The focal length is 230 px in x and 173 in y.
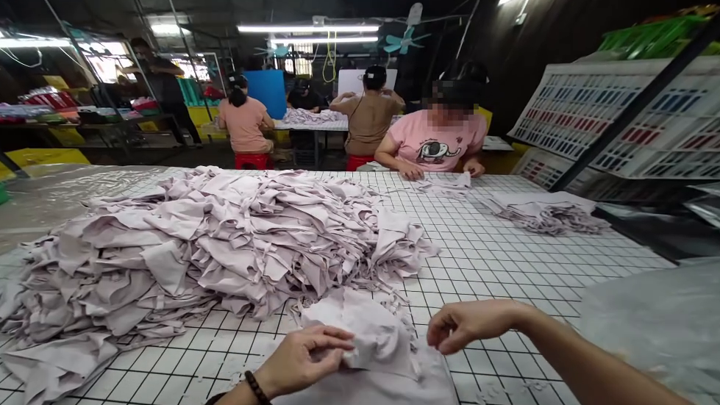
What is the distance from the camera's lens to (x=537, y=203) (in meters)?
0.91

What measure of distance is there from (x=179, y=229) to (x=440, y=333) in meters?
0.54

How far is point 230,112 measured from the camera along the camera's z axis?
1.91 metres

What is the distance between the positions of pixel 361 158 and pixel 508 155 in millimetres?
1051

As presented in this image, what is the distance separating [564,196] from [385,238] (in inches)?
30.38

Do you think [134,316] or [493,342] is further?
[493,342]

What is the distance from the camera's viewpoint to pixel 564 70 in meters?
1.35

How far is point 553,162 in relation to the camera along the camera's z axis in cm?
135.6

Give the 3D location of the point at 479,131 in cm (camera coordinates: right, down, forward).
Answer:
(52.9, -42.4, 126.4)

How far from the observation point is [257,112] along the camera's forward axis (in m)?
1.99

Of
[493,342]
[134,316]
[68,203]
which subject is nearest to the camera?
[134,316]

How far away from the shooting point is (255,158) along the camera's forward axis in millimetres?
2198

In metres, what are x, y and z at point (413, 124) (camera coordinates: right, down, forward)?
(0.235, -0.483, 1.251)

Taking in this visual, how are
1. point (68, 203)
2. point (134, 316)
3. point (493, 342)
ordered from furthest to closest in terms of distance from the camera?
point (68, 203) > point (493, 342) > point (134, 316)

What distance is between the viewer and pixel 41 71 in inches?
179.09

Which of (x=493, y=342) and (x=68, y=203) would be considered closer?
(x=493, y=342)

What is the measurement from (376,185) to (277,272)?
0.79 m

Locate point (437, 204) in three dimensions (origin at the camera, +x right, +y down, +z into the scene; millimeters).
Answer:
(289, 22, 980)

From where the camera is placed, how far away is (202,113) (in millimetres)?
3493

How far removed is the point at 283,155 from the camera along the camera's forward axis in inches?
117.74

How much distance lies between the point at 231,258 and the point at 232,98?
2.17 meters

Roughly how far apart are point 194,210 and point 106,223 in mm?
163

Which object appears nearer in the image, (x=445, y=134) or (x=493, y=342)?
(x=493, y=342)
